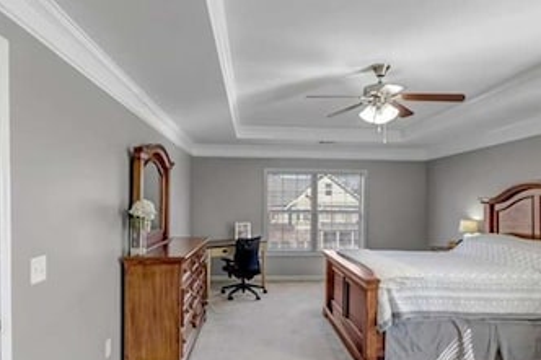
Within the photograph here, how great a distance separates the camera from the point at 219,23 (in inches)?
101

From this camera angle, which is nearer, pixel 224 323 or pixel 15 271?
pixel 15 271

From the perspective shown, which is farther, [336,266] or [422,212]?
[422,212]

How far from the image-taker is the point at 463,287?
141 inches

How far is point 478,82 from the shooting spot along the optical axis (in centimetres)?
405

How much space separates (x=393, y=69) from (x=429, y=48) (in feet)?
1.71

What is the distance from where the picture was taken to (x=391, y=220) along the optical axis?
7615mm

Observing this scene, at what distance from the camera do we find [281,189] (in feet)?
24.9

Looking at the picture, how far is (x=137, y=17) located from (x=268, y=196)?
17.8ft

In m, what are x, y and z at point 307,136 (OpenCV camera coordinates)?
(0.60, -0.68, 6.64)

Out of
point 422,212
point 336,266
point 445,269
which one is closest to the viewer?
point 445,269

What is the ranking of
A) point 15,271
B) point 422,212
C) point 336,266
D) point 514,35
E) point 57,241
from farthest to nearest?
1. point 422,212
2. point 336,266
3. point 514,35
4. point 57,241
5. point 15,271

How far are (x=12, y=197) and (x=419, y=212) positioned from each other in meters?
7.02

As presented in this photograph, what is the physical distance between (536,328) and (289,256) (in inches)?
174

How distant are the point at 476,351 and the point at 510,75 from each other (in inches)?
99.3

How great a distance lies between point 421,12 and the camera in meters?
2.60

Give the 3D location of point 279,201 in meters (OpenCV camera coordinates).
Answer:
(0.18, 0.41, 7.59)

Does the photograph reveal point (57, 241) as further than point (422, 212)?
No

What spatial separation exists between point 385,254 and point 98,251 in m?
3.22

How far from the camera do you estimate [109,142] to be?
3.08 meters

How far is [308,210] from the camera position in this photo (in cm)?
761

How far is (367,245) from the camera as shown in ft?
24.8

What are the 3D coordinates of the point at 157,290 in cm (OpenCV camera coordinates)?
(-91, 90, 329)
